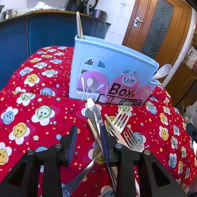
How far off is the spoon at (162, 73) from whoever took this picture? Use cm.
=> 18.7 cm
please estimate depth for point (155, 122)
Use cm.
=> 18.9 cm
What is the Euclidean distance between the red smiley tablecloth at (31, 115) and the light blue utensil box at (111, 79)? Use cm.
=> 14.9 cm
Which of the two, the light blue utensil box at (111, 79) or point (31, 142), is further from the camera?
=> the light blue utensil box at (111, 79)
